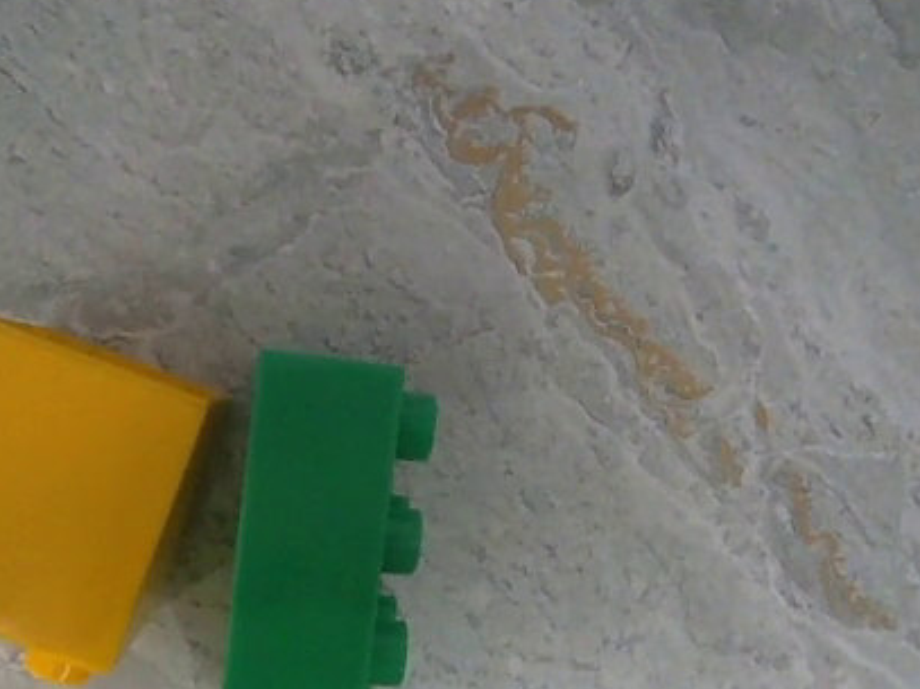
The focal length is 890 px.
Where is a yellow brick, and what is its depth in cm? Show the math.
Position in the image: (44, 507)
Endpoints: (0, 636), (97, 347)
Size in pixels = √((97 − 0)² + (636 − 347)²) = 305 px
Actual size ≈ 3.9 cm
Depth = focal length × actual size ÷ size in pixels = 890 × 3.9 ÷ 305 = 11.4 cm
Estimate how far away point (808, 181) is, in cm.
14.8
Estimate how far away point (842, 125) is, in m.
0.147
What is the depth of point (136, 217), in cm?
14.0
